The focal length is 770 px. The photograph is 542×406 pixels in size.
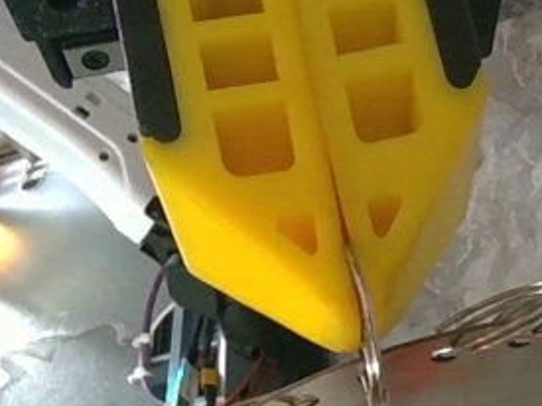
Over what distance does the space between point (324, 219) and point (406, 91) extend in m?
0.02

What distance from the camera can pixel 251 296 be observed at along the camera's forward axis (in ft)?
0.38

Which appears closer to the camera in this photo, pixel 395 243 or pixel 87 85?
pixel 395 243

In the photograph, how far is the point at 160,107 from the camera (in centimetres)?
11.0

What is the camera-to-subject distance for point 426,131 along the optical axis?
107 millimetres

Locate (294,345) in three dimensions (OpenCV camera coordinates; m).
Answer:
(0.016, 0.093, 0.507)

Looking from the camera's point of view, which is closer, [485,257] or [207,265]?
[207,265]

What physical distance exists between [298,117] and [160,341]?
49.0 centimetres

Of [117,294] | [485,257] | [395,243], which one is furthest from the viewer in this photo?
[117,294]

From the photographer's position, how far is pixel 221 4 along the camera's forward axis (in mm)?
120

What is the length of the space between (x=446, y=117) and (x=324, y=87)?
0.02 metres

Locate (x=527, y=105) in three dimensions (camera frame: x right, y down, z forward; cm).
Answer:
(20.1, -7.7, 58.5)

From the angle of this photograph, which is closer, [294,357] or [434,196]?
[434,196]

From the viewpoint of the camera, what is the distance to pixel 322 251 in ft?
0.34

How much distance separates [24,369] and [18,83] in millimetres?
276

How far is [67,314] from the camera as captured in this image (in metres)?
0.64

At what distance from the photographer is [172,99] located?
110 millimetres

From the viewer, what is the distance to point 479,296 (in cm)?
48.9

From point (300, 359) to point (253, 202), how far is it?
41.8cm

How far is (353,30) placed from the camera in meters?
0.11

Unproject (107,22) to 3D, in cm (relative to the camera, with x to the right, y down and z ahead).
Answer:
(-3.2, -3.6, 15.8)

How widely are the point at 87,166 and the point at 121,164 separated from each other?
1.8 cm

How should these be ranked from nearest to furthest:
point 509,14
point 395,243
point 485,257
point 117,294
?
point 395,243
point 485,257
point 117,294
point 509,14
